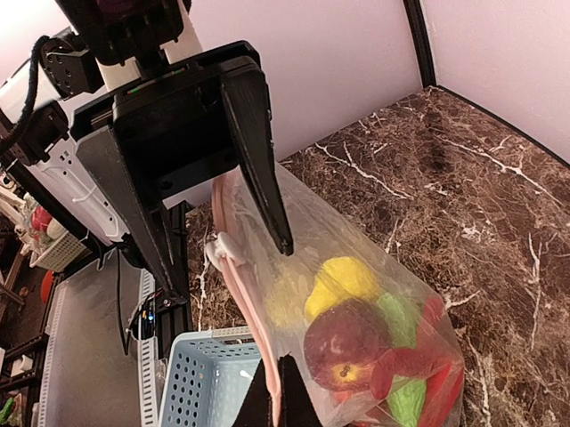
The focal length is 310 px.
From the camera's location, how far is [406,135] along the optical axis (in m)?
0.578

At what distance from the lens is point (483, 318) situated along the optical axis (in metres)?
0.301

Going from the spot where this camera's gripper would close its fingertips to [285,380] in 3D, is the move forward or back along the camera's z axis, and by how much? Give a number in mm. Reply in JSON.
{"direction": "back", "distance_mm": 18}

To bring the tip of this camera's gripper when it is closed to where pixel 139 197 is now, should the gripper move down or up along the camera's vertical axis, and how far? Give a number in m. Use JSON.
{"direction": "up", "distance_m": 0.058}

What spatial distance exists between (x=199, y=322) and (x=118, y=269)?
34.0cm

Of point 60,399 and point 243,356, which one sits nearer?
point 243,356

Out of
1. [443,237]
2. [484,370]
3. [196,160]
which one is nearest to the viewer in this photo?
[196,160]

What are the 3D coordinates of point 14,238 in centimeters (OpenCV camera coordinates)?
(-312.5, 29.2, 270.0)

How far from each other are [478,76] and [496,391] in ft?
1.965

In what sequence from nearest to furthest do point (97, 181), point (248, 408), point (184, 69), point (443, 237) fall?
point (248, 408) < point (97, 181) < point (184, 69) < point (443, 237)

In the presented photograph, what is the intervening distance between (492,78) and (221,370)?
73.5 cm

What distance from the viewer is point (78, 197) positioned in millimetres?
414

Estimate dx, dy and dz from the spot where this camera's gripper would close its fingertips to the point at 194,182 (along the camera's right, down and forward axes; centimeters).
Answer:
(-4.7, -7.0, 7.6)

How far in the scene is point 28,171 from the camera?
0.572 meters

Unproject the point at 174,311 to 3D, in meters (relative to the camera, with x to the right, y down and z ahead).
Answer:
(-0.188, 0.179, 0.520)

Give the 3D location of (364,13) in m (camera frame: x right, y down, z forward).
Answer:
(0.200, -0.456, 0.571)

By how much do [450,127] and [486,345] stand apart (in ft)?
1.429

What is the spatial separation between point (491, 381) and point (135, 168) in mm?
391

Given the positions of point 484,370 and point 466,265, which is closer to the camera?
point 484,370

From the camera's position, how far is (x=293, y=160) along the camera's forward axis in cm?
67.7

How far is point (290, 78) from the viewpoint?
0.632m

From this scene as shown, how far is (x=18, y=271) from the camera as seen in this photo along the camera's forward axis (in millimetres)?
2679

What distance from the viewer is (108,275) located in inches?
27.02

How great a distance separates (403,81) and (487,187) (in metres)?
0.408

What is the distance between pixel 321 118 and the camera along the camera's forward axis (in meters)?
0.707

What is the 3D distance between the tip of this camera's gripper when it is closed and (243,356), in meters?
0.333

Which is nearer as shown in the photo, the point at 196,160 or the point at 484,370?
the point at 196,160
